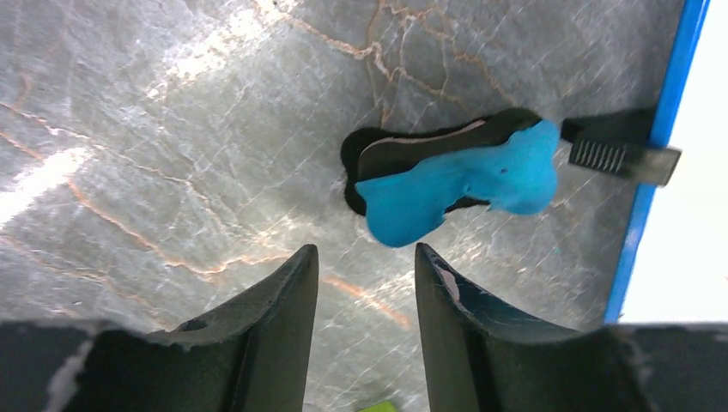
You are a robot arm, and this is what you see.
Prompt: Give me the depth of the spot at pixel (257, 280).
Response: 17.4 centimetres

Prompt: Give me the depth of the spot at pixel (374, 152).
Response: 13.1 centimetres

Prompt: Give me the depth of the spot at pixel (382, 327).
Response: 19.3 centimetres

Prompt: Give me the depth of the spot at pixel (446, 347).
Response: 8.9 centimetres

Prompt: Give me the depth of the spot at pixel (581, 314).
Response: 19.8 centimetres

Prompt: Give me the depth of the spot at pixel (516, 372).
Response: 4.9 centimetres

